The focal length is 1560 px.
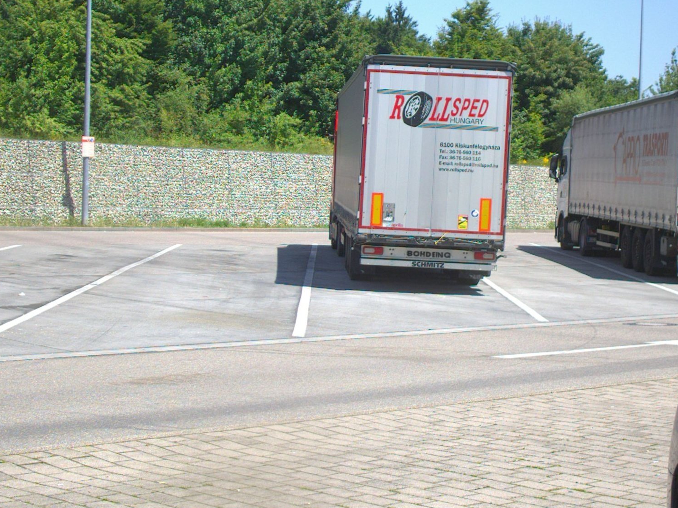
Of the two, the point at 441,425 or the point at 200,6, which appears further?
the point at 200,6

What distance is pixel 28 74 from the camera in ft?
171

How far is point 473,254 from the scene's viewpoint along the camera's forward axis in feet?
88.4

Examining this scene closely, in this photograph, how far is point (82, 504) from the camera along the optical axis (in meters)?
7.33

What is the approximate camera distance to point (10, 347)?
16.8 m

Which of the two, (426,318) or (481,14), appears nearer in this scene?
(426,318)

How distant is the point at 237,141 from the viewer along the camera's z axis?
183ft

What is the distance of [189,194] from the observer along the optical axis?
51414mm

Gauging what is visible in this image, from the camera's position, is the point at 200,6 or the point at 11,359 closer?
the point at 11,359

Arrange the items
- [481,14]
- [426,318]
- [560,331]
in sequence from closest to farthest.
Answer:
1. [560,331]
2. [426,318]
3. [481,14]

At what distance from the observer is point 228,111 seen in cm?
5607

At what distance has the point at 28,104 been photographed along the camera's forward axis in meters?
50.2

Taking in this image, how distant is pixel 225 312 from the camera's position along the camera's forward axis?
71.2ft

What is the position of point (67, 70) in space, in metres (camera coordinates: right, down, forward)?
(-8.90, -5.97, 51.17)

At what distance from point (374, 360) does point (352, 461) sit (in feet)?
23.8

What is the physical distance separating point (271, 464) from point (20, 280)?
17615 millimetres

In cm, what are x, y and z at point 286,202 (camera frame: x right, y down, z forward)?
(-183, -179, 5447)

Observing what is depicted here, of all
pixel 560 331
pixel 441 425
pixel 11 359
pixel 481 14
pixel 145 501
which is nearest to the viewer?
pixel 145 501

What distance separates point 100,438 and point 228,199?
42688 millimetres

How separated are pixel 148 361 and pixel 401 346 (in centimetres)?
347

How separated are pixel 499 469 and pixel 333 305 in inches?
590

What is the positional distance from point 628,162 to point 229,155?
17782 mm

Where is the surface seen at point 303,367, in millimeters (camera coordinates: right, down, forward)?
(-344, 1092, 15047)
